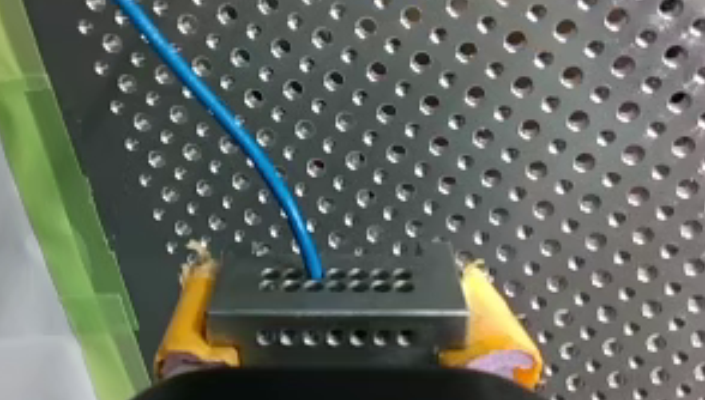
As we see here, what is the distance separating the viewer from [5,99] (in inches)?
14.21

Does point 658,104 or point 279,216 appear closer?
point 658,104

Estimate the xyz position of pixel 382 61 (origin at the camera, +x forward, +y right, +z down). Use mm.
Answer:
(322, 13, -62)

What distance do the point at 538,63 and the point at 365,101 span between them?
0.253ft

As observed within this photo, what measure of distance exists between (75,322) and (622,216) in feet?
0.996

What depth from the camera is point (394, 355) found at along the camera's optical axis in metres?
0.109

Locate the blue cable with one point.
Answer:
(178,68)

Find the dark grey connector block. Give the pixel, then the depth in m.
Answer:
(336,319), 0.107 m

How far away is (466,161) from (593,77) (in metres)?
0.066

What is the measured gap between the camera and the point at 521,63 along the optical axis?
1.025 ft

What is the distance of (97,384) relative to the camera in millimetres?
436

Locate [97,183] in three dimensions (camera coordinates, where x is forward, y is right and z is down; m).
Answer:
(0.375, -0.134, -0.009)

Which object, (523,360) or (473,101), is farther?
(473,101)

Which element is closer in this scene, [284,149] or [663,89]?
[663,89]

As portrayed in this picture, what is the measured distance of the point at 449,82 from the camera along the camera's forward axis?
324 millimetres

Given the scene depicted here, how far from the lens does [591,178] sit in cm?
32.9

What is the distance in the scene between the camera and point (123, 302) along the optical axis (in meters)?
0.406

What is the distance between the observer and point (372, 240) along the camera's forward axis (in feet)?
1.187

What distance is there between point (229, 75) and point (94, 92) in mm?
71
